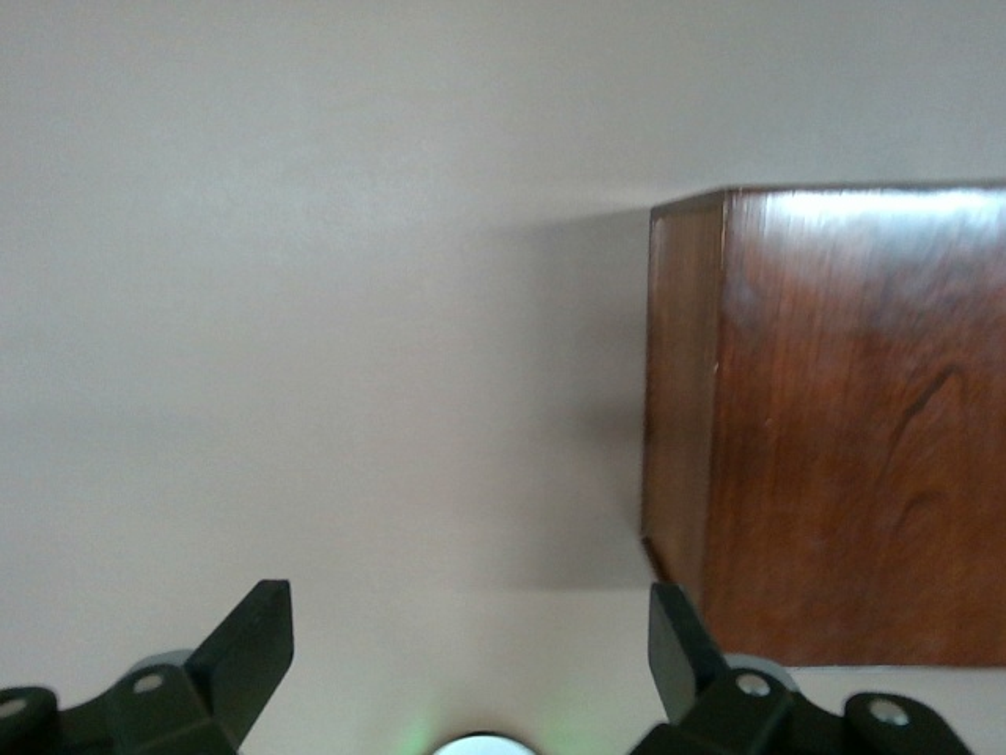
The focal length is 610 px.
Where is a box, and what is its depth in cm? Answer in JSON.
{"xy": [849, 427], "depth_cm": 40.6}
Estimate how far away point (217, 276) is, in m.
0.598
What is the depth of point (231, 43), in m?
0.553
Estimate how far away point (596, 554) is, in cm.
65.7
